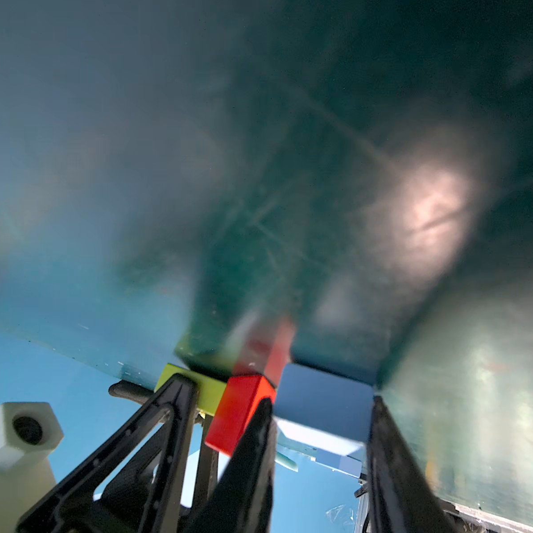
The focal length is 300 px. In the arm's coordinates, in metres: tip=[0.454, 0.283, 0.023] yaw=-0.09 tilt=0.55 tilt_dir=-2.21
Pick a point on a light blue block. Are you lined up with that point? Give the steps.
Light blue block: pixel (324, 405)
Going straight down, the gripper lands at: (322, 432)
Gap right in the picture ≈ -0.001 m
Gap up in the picture ≈ 0.015 m
Picture right, in the arm's axes = (cos(yaw), sin(yaw)) = (cos(-0.09), sin(-0.09)) = (0.996, -0.090)
Picture up, in the arm's axes = (-sin(yaw), cos(yaw)) = (0.090, 0.996)
Move = gap right * picture right + gap up * picture up = -0.001 * (0.996, -0.090) + 0.015 * (0.090, 0.996) = (0.000, 0.015) m
New position = tip + move = (0.454, 0.283) + (0.000, 0.015) = (0.454, 0.298) m
Length of the move = sqrt(0.000^2 + 0.015^2) = 0.015 m
Lined up (within 0.02 m)? 0.015 < 0.02, so yes
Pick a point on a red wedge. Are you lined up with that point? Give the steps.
Red wedge: pixel (240, 411)
Going straight down, the gripper lands at: (322, 432)
Gap right in the picture ≈ -0.036 m
Gap up in the picture ≈ -0.035 m (measured in the arm's xy plane; from this camera angle, the point appears above the landing spot)
Picture right, in the arm's axes = (cos(yaw), sin(yaw)) = (cos(-0.09), sin(-0.09)) = (0.996, -0.090)
Picture up, in the arm's axes = (-sin(yaw), cos(yaw)) = (0.090, 0.996)
Move = gap right * picture right + gap up * picture up = -0.036 * (0.996, -0.090) + (-0.035) * (0.090, 0.996) = (-0.039, -0.032) m
New position = tip + move = (0.454, 0.283) + (-0.039, -0.032) = (0.415, 0.251) m
Length of the move = sqrt((-0.039)^2 + (-0.032)^2) = 0.050 m
Lined up (within 0.02 m)? 0.050 >= 0.02, so no
